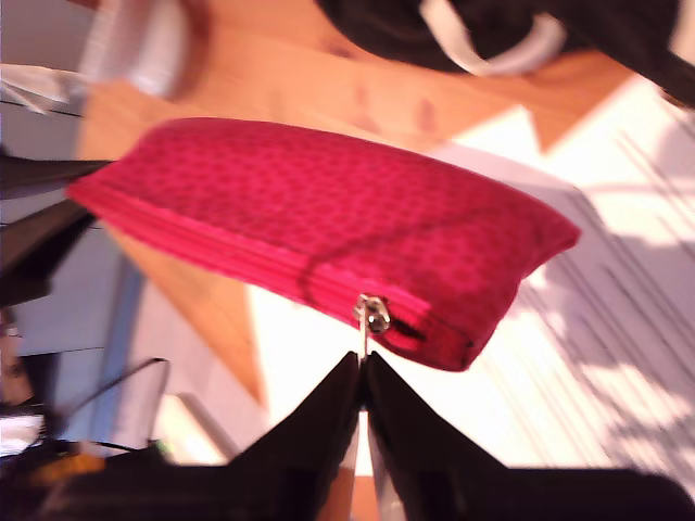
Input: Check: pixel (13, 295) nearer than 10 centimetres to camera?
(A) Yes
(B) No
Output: B
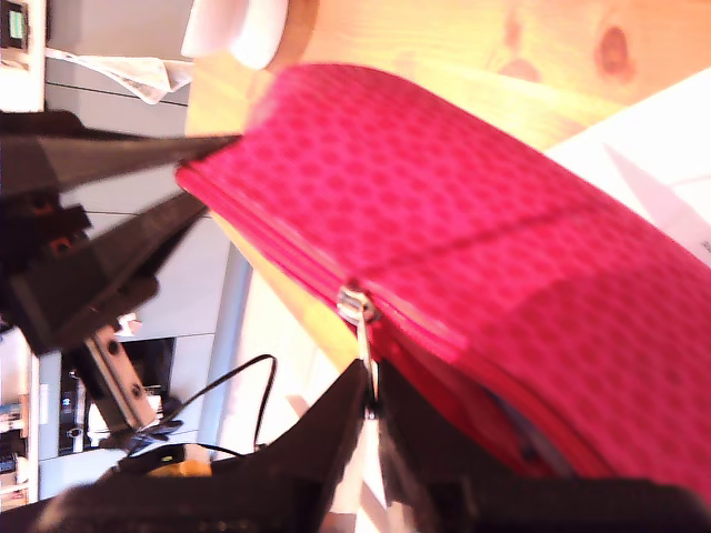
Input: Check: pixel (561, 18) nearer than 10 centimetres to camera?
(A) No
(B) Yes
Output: A
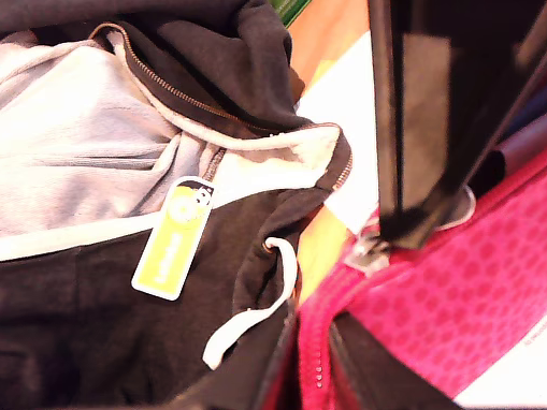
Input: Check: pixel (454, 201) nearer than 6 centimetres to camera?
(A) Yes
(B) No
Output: B
